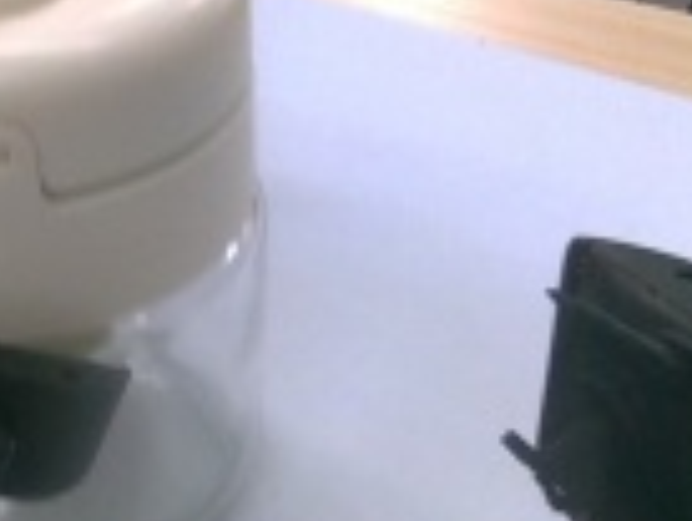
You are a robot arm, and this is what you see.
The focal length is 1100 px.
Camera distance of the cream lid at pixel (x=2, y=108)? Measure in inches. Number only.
5.5
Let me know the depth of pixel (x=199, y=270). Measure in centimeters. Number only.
17.4
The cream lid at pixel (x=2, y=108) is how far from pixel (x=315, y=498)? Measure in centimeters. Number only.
12.1
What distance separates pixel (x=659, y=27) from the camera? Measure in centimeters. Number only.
45.6
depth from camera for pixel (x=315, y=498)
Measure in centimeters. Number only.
23.2
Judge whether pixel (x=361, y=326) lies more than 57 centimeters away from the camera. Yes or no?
No
